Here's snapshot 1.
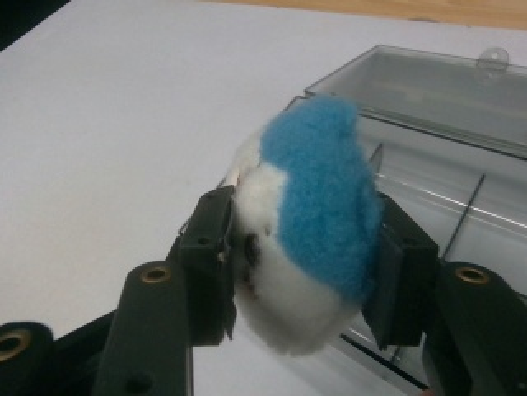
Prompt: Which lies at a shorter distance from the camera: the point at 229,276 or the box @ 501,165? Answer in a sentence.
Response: Of the point at 229,276 and the box @ 501,165, the camera is closer to the point at 229,276.

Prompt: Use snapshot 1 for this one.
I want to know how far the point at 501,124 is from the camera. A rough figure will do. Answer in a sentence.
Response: The point at 501,124 is at a depth of 10 in.

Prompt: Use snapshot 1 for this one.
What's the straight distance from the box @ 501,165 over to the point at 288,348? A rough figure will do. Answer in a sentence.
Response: A straight line from the box @ 501,165 to the point at 288,348 would be 7 in long.

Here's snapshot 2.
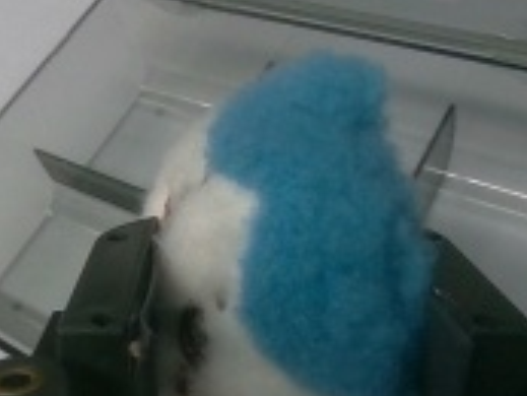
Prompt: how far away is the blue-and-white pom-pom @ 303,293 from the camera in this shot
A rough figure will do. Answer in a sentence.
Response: The camera is separated from the blue-and-white pom-pom @ 303,293 by 3 in.

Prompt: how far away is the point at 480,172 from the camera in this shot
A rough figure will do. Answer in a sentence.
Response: The point at 480,172 sits 8 in from the camera.

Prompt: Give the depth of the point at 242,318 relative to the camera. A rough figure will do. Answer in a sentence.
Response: The image puts the point at 242,318 at a depth of 3 in.

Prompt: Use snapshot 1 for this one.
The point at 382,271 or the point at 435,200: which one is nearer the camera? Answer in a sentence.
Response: Between the point at 382,271 and the point at 435,200, the one closer to the camera is the point at 382,271.

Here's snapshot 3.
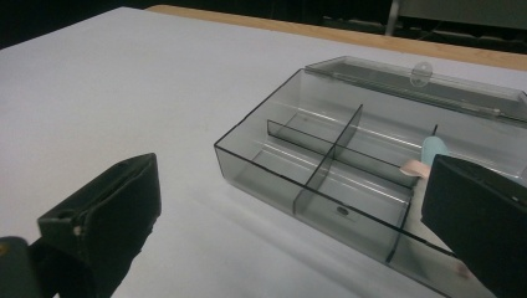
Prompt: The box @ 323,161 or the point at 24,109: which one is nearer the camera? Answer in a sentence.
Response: Looking at the box @ 323,161 and the point at 24,109, what sits nearer the lens is the box @ 323,161.

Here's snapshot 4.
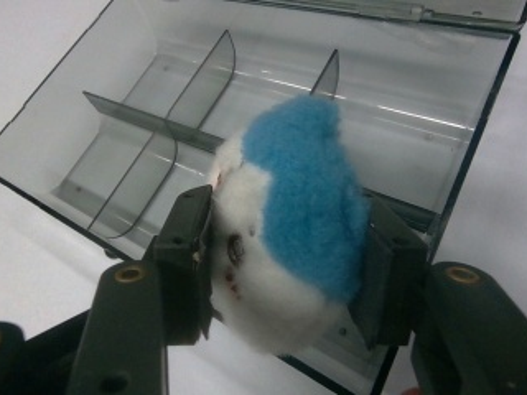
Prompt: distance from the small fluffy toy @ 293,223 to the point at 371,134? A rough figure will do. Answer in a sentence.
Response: The vector from the small fluffy toy @ 293,223 to the point at 371,134 has a length of 4 in.

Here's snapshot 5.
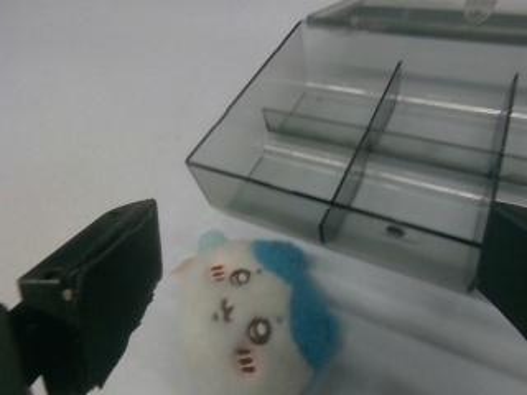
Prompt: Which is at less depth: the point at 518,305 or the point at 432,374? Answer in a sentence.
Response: Of the point at 518,305 and the point at 432,374, nearest the camera position is the point at 518,305.

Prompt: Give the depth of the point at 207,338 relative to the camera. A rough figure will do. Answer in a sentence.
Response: The point at 207,338 has a depth from the camera of 5 in.

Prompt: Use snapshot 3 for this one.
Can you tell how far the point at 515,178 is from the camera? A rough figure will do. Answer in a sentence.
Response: The depth of the point at 515,178 is 8 in.

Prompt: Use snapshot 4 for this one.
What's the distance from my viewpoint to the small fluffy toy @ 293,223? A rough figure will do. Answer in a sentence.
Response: The camera depth at the small fluffy toy @ 293,223 is 3 in.

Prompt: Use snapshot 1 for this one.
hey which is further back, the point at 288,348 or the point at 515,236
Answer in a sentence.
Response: Looking at the point at 288,348 and the point at 515,236, the one further back is the point at 515,236.

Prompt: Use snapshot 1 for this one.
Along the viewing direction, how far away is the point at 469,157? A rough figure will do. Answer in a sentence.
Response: The depth of the point at 469,157 is 8 in.

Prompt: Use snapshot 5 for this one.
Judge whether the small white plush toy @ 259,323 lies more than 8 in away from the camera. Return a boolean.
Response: false

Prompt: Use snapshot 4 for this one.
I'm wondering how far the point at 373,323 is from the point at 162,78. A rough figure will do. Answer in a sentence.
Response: In the real scene, the point at 162,78 and the point at 373,323 are separated by 7 in, point to point.

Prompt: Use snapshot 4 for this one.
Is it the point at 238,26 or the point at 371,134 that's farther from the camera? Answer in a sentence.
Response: When the point at 238,26 and the point at 371,134 are compared by camera distance, the farther is the point at 238,26.

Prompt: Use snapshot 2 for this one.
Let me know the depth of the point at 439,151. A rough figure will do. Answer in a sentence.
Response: The z-distance from the camera to the point at 439,151 is 8 in.

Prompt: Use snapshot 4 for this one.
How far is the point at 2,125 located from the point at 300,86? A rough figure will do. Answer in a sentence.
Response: Taking depth into account, the point at 2,125 and the point at 300,86 are 8 in apart.

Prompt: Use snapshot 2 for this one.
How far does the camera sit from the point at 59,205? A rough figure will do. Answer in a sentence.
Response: The point at 59,205 lies at roughly 9 in from the camera.

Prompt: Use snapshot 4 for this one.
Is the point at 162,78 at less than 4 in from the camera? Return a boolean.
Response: false

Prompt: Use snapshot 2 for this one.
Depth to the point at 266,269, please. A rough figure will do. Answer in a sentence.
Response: The z-distance from the camera to the point at 266,269 is 3 in.

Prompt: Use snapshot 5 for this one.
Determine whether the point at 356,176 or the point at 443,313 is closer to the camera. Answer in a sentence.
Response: Comparing the point at 356,176 with the point at 443,313, the nearer to the camera is the point at 443,313.

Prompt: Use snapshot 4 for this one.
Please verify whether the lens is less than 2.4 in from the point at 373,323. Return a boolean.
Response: false

